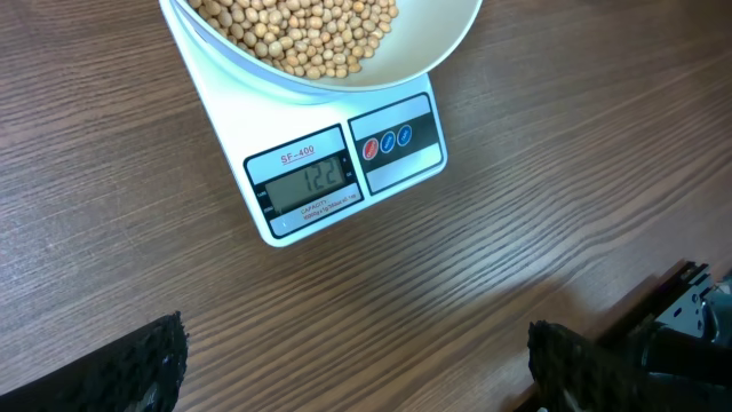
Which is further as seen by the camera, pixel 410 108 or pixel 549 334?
pixel 410 108

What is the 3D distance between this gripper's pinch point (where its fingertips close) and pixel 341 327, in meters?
0.192

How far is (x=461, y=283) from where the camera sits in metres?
0.321

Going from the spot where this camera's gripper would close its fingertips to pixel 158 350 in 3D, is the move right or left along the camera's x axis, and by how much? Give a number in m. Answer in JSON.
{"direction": "left", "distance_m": 0.046}

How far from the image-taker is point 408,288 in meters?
0.300

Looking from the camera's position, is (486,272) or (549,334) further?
(486,272)

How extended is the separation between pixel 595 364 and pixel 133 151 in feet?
0.789

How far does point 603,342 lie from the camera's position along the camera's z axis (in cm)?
40.7

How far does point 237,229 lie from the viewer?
243mm

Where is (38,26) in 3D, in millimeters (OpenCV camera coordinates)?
(-175, -95, 195)

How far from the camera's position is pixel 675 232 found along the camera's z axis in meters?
0.452

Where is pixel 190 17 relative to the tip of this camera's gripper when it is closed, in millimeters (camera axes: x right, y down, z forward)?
(-63, -102, 38)

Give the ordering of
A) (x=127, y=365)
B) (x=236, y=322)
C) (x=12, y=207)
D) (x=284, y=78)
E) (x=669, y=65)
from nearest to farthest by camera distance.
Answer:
(x=127, y=365) < (x=284, y=78) < (x=12, y=207) < (x=236, y=322) < (x=669, y=65)

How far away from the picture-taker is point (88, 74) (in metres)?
0.205

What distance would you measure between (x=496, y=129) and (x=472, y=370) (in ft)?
0.708

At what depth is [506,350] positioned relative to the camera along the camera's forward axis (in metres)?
0.348

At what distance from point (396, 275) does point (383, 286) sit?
14 millimetres

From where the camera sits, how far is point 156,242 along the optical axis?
0.224 meters

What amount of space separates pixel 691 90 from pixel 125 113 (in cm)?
59.1

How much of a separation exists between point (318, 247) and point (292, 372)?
9.1 centimetres

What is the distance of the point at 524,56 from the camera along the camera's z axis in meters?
0.335

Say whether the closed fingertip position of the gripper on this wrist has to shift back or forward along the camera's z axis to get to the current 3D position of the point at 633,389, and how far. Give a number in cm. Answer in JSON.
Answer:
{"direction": "back", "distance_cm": 3.1}

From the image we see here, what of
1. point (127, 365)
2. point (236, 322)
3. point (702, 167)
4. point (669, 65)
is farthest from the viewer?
point (702, 167)

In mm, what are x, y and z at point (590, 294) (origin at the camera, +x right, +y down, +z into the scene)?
(238, 94, 393)

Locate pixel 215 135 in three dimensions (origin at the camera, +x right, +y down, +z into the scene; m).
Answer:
(-0.096, -0.045, 0.234)

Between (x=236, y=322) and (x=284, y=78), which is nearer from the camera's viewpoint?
(x=284, y=78)

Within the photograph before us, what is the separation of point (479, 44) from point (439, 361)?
272 mm
